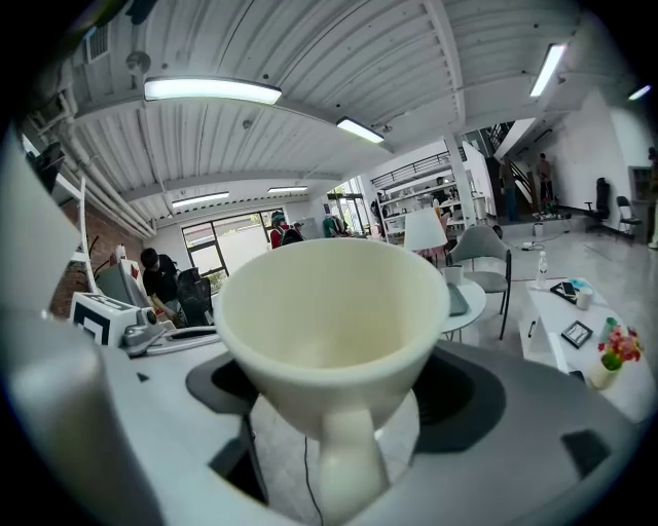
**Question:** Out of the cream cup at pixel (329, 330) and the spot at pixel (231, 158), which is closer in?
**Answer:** The cream cup at pixel (329, 330)

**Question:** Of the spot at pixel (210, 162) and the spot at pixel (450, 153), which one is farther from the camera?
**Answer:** The spot at pixel (450, 153)

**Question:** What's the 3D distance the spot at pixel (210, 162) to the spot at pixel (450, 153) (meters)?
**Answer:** 4.77m

